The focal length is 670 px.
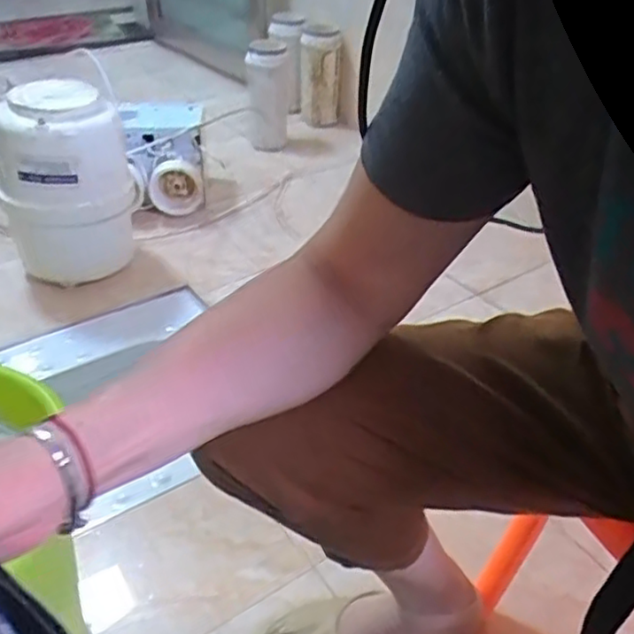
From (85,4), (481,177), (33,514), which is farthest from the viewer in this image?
(85,4)

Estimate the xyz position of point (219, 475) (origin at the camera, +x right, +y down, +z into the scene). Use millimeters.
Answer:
(-67, 110, 459)

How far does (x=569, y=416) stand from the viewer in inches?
19.15

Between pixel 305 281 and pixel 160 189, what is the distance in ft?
3.633

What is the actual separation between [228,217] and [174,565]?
0.872 meters

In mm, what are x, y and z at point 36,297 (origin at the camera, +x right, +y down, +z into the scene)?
(-508, -34, 1207)

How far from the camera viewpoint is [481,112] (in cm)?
32.9

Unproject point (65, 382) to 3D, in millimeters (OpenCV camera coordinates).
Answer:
(-416, 108, 1104)

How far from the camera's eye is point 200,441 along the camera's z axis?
1.211 ft

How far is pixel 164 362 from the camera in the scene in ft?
1.163

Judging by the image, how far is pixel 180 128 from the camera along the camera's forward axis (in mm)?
1469

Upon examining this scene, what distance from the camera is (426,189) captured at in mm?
348

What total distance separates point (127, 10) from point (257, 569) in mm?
2391

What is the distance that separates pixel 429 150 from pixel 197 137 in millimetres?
1219

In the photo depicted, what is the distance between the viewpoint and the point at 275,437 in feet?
1.399

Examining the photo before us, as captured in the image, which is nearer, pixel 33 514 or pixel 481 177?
pixel 33 514

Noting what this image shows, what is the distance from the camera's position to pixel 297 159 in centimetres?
171.3

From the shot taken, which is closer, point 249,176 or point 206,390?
point 206,390

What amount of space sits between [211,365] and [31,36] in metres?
2.442

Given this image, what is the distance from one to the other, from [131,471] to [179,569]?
516mm

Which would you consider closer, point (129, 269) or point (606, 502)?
point (606, 502)

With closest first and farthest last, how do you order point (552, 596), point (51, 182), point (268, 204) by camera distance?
point (552, 596) < point (51, 182) < point (268, 204)

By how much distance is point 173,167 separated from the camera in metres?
1.450
